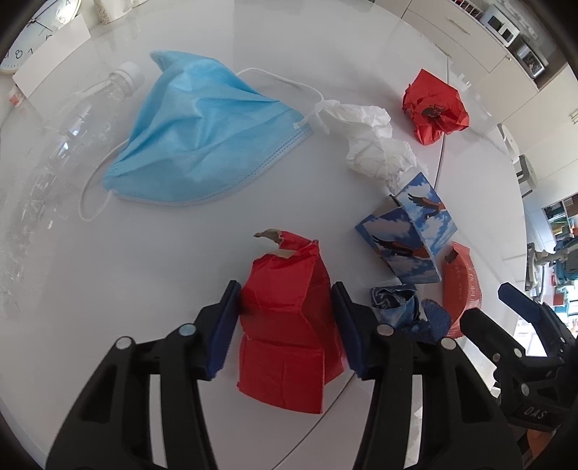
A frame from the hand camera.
Q1. Any idea how far the pale blue surgical mask at (x=202, y=137) is from the round white table at (x=163, y=253) (m)?
A1. 0.072 m or so.

Q2. What's the length of the vector from the small crushed dark blue wrapper at (x=396, y=307) to point (x=240, y=54) (m)?
A2. 0.261 m or so.

Q3. Camera distance of the pale blue surgical mask at (x=202, y=137) (m)?
A3. The depth is 0.097 m.

Q4. Is the round white table at (x=163, y=253) less than 0.23 m from the camera?
A4. Yep

Q5. what depth is the small crushed dark blue wrapper at (x=396, y=307) at
In m, please.
A5. Around 0.118 m.

